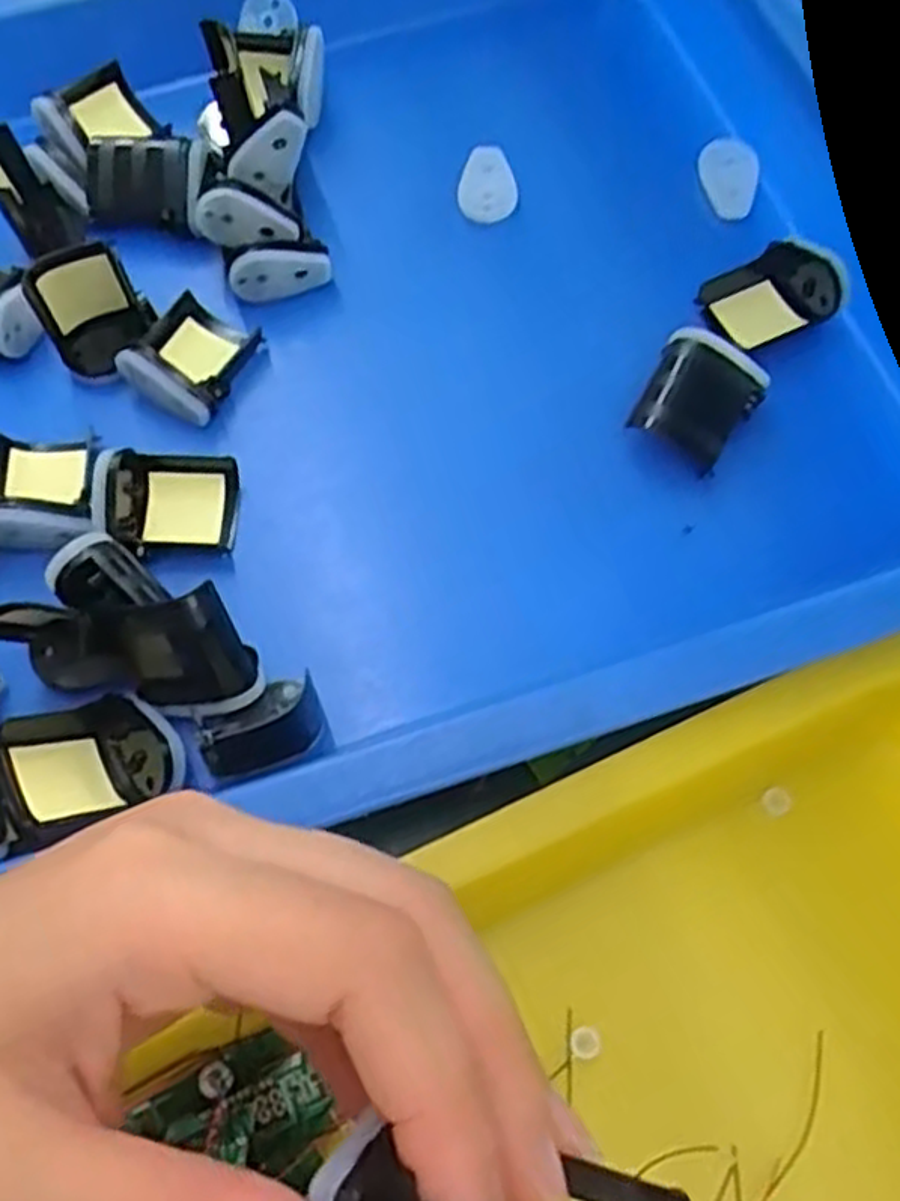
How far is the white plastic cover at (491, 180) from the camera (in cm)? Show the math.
Opposite edges: (487, 145), (487, 225)
Physical size ≈ 3.1 cm
Apparent size = 225 - 145 = 80 px
Focal length ≈ 950 px
Distance = focal length × physical size / apparent size = 950 × 3.1 / 80 = 36.8 cm
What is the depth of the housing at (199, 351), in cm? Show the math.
Opposite edges: (215, 316), (153, 404)
Physical size ≈ 3.7 cm
Apparent size = √((215 - 153)² + (404 - 316)²) = 108 px
Distance = focal length × physical size / apparent size = 950 × 3.7 / 108 = 32.5 cm
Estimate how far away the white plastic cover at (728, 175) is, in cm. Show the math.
Opposite edges: (729, 137), (729, 223)
Physical size ≈ 3.2 cm
Apparent size = 223 - 137 = 86 px
Distance = focal length × physical size / apparent size = 950 × 3.2 / 86 = 35.3 cm
